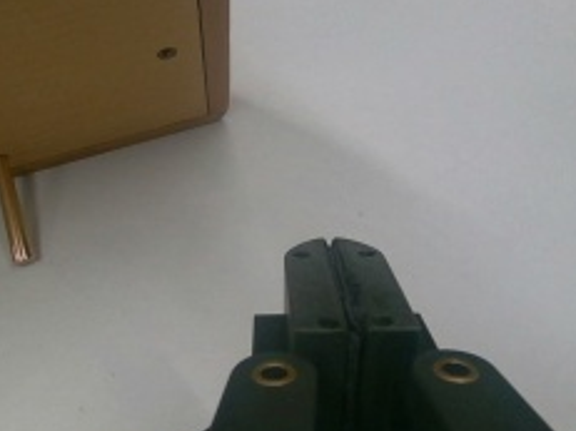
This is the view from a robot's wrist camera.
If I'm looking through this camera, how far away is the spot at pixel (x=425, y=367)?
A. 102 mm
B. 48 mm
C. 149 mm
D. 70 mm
D.
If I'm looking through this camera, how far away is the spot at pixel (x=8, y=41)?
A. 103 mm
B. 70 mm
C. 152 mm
C.
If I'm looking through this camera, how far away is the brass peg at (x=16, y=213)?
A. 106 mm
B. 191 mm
B.
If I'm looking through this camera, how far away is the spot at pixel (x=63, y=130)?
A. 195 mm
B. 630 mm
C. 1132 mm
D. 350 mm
A.
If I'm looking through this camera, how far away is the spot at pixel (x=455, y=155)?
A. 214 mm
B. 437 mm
A.
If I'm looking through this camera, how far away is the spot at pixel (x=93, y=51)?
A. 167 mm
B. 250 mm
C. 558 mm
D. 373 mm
A.
